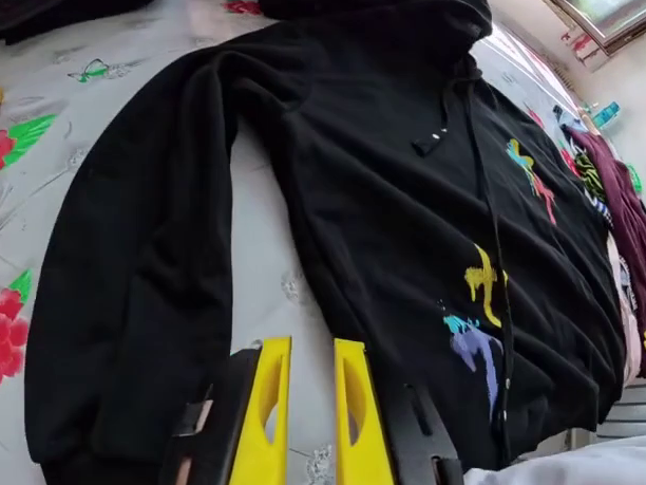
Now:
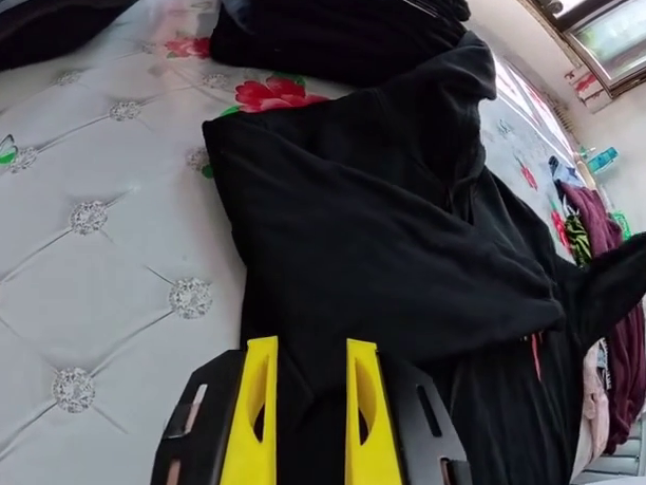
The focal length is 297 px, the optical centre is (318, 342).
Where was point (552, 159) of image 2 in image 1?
[556, 107]
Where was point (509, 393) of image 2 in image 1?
[547, 269]
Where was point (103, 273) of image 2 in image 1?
hidden
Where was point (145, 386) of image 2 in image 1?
[252, 212]
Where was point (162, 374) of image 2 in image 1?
[267, 204]
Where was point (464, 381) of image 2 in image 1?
[509, 246]
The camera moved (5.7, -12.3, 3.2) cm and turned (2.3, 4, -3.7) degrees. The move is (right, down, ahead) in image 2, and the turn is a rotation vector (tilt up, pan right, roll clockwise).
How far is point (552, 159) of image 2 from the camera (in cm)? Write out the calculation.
Match in image 1: (556, 107)
Lens distortion: too large to triangulate
Estimated depth ~ 64.1 cm
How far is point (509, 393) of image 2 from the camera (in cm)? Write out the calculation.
Match in image 1: (547, 269)
Lens distortion: too large to triangulate
Estimated depth ~ 30.4 cm
